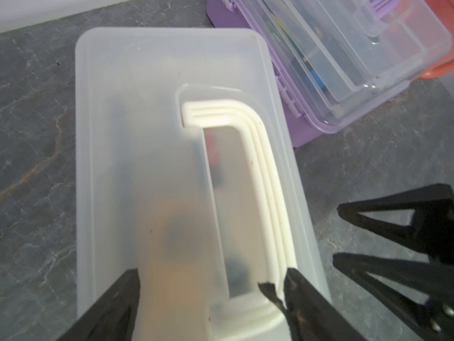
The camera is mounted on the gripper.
Q1. So how far away from us is the handle at (x=248, y=315) in this picture?
A1. Approximately 0.109 meters

Q2. Is moving up or moving down in the wrist cam view what aims the gripper at the handle at (x=248, y=315)?
A2. Down

Q3. gripper has to go right for the handle at (x=248, y=315)? Write 1 for yes and 0 for no.
A3. 1

